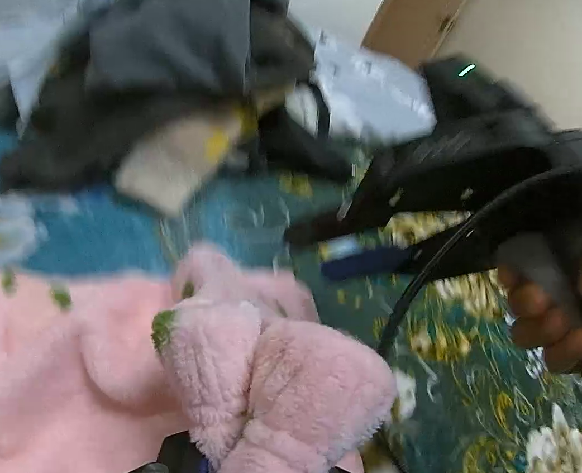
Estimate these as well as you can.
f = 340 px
- Which object lies further away from the lens, the spot at pixel 295,391 or the spot at pixel 302,123?
- The spot at pixel 302,123
- Which object lies further away from the lens, the spot at pixel 169,48 or the spot at pixel 518,321?
- The spot at pixel 169,48
- Which object lies further away from the lens, the spot at pixel 42,348 or the spot at pixel 442,366?
- The spot at pixel 442,366
- What's the camera depth reading for the spot at pixel 482,300, in inches?
- Approximately 18.8 inches
- Say how far the spot at pixel 518,321 is from the spot at pixel 169,48. (Unit: inches)
- Approximately 14.6 inches
